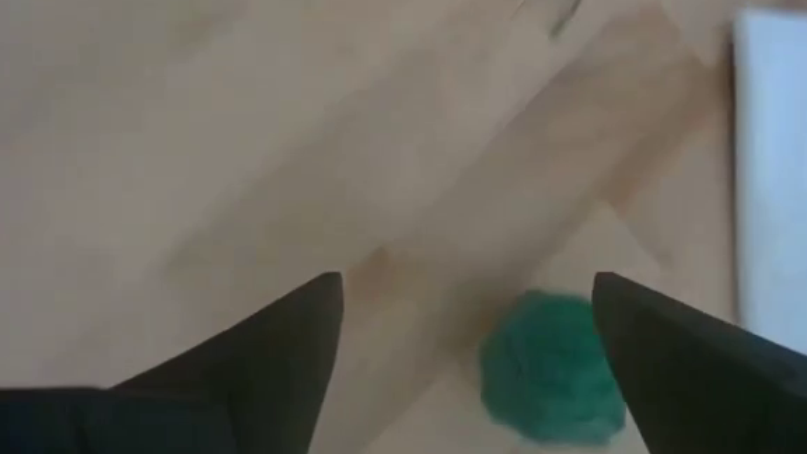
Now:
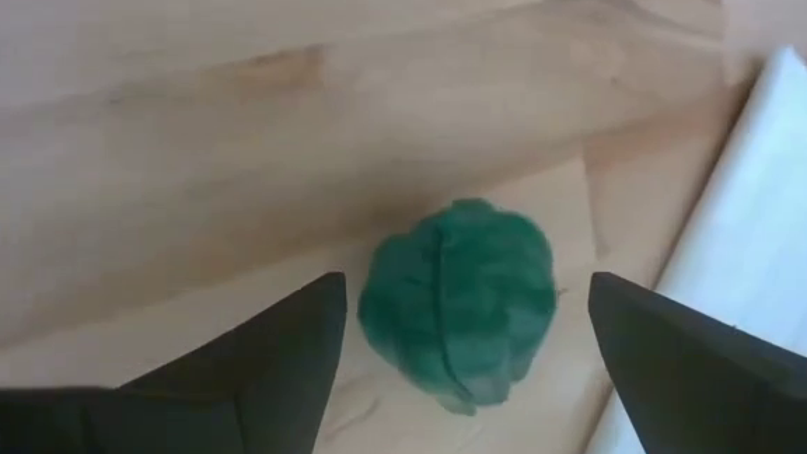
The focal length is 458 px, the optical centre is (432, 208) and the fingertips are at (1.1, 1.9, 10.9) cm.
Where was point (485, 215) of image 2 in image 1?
[540, 305]
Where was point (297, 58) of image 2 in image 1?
[369, 264]
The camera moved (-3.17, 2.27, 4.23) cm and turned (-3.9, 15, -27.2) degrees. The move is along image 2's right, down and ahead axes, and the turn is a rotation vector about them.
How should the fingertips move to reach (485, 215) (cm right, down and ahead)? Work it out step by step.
In image 1: (540, 305)
Lens distortion: small
With the camera's turn undone = (540, 305) rotated by (3.9, -15, 27.2) degrees = (375, 282)
Parallax in x = 375 − 485 = -110 px
Pixels from centre = 375 − 432 = -57 px
Depth = (focal length × move right − pixels from centre × move ahead) / parallax = (458 × (-3.17) − (-57) × 4.23) / (-110) = (-1451.86 − (-241.11)) / (-110) = -1210.75 / (-110) = 11.0 cm
Right of the camera = (x − centre x) × depth / focal length = (485 − 432) × 11.0 / 458 = 1.3 cm
Down from the camera = (y − centre y) × depth / focal length = (215 − 208) × 11.0 / 458 = 0.2 cm
From the fingertips = (right, down, depth) − fingertips = (1.3, 0.2, 11.0) − (1.1, 1.9, 10.9) = (0.2, -1.7, 0.1) cm
Would closing now pinch that exact spot? maybe
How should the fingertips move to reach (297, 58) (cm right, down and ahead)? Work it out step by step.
In image 1: (369, 264)
Lens distortion: small
With the camera's turn undone = (369, 264) rotated by (3.9, -15, 27.2) degrees = (231, 170)
Parallax in y = 170 − 58 = 112 px
Pixels from centre = 170 − 208 = -38 px
Depth = (focal length × move down − pixels from centre × move ahead) / parallax = (458 × 2.27 − (-38) × 4.23) / 112 = (1039.66 − (-160.74)) / 112 = 1200.4 / 112 = 10.7 cm
Right of the camera = (x − centre x) × depth / focal length = (297 − 432) × 10.7 / 458 = -3.2 cm
Down from the camera = (y − centre y) × depth / focal length = (58 − 208) × 10.7 / 458 = -3.5 cm
From the fingertips = (right, down, depth) − fingertips = (-3.2, -3.5, 10.7) − (1.1, 1.9, 10.9) = (-4.3, -5.4, -0.2) cm
Would closing now pinch that exact spot? no
